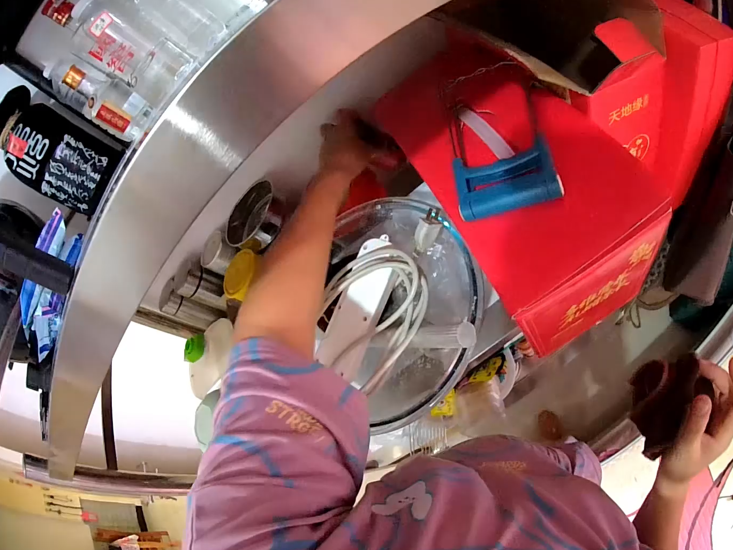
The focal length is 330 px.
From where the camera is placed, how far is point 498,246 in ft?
0.750

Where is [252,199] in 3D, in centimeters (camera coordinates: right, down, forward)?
(-19.2, -12.7, 52.0)

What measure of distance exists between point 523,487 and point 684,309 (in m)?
1.219

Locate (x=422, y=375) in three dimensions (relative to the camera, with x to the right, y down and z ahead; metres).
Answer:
(0.076, 0.139, 0.434)

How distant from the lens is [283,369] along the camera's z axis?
0.853 ft

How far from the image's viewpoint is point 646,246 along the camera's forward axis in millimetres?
189

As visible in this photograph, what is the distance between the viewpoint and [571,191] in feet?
0.665

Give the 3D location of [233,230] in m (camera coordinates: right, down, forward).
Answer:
(-0.229, -0.078, 0.530)

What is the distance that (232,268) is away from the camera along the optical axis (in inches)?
19.83

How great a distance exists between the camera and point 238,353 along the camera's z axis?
10.49 inches

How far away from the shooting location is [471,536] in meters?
0.164

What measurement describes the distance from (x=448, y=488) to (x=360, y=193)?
16.76 inches

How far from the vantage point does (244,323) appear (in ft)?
0.965

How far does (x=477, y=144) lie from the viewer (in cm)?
28.0
